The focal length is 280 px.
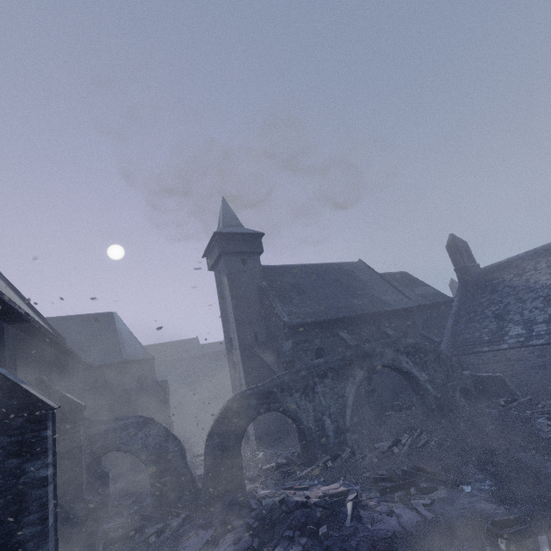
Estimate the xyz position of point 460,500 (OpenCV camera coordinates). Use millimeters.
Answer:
(5441, 6633, 8117)

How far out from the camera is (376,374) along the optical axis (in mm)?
20547

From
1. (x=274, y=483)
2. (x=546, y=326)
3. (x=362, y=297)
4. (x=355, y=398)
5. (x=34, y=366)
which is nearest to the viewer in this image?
(x=34, y=366)

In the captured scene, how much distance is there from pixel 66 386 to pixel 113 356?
32.1 ft

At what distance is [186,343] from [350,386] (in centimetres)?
4603

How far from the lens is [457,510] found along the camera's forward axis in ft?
25.1

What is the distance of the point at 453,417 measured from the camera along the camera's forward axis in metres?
13.9

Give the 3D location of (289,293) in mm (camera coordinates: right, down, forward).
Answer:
(1117, 1388, 21672)

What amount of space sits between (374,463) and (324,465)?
218cm

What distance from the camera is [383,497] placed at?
9039 millimetres

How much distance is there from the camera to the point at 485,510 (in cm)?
745

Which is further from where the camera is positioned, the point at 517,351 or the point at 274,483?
the point at 517,351

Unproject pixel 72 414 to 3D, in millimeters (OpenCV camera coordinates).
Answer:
(-6399, 4388, 8695)

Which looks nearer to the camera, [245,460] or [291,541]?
[291,541]

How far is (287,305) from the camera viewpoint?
20234mm

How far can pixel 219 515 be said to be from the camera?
30.8ft

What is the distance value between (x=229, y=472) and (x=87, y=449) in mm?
5588

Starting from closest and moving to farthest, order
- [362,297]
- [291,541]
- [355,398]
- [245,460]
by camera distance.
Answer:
[291,541], [355,398], [245,460], [362,297]

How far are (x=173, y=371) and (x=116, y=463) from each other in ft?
68.0

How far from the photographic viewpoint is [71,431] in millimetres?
8547

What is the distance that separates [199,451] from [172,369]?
2136 centimetres

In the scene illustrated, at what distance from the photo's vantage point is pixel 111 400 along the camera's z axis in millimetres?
20156

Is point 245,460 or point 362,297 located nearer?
point 245,460
